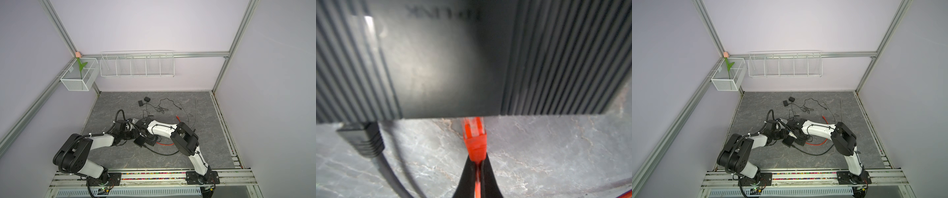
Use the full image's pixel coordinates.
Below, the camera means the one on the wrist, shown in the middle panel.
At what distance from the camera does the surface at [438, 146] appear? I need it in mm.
93 millimetres
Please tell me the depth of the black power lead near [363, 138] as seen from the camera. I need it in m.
0.062 metres
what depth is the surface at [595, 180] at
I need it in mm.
152 millimetres
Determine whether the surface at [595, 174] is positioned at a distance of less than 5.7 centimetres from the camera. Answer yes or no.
no
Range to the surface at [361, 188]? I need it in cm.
11.1 centimetres
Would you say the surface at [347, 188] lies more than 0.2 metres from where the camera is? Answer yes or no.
no
